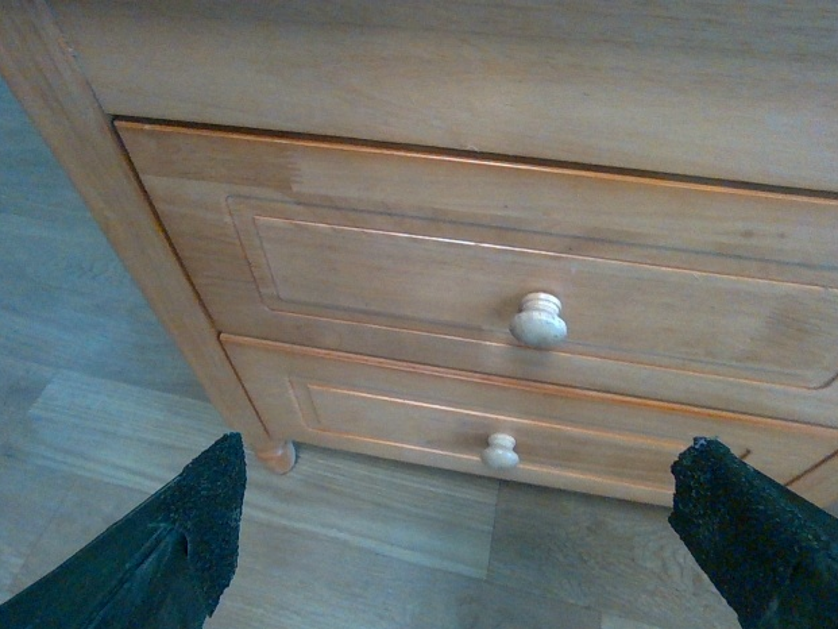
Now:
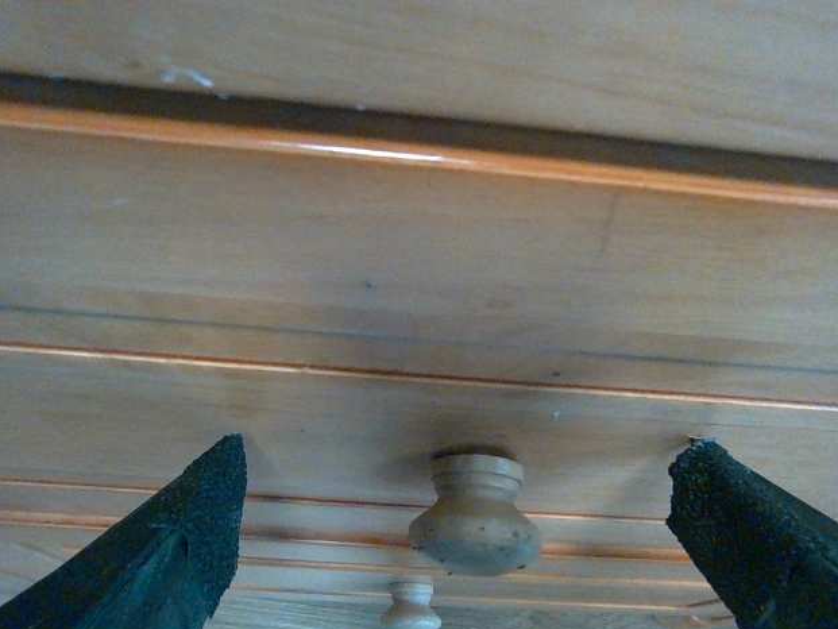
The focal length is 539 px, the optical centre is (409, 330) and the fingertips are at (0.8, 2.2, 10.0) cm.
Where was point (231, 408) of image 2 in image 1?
[440, 262]
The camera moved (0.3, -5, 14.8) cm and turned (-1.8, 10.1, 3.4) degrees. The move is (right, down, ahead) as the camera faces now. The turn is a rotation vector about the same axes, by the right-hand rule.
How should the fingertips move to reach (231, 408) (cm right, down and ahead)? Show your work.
In image 1: (440, 262)
Lens distortion: small
Corrected for the turn = (440, 262) rotated by (1.8, -10.1, -3.4) degrees = (340, 245)
Parallax in y = 245 - 408 = -163 px
Pixels from centre = 245 - 330 = -85 px
Depth = (focal length * move down - pixels from centre * move ahead) / parallax = (539 * (-5) - (-85) * 14.8) / (-163) = (-2695 - (-1258)) / (-163) = -1437 / (-163) = 8.8 cm
Right of the camera = (x - centre x) * depth / focal length = (231 - 409) * 8.8 / 539 = -2.9 cm
Down from the camera = (y - centre y) * depth / focal length = (408 - 330) * 8.8 / 539 = 1.3 cm
Offset = (right, down, depth) - fingertips = (-2.9, 1.3, 8.8) - (0.8, 2.2, 10.0) = (-3.7, -0.9, -1.2) cm
Between the fingers? maybe
